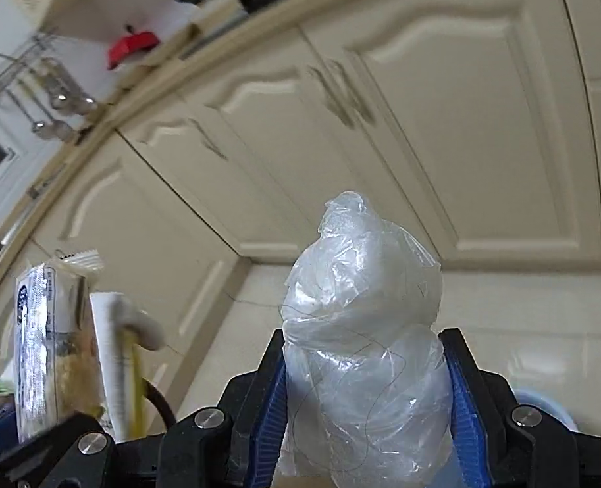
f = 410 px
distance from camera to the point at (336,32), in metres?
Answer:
0.588 m
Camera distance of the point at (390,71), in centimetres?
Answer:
60.7 cm
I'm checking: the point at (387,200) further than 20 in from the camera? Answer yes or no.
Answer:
Yes
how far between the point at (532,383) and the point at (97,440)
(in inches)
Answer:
35.5 in
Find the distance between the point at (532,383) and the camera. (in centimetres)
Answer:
74.1 cm
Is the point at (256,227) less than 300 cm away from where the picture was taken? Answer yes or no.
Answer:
Yes
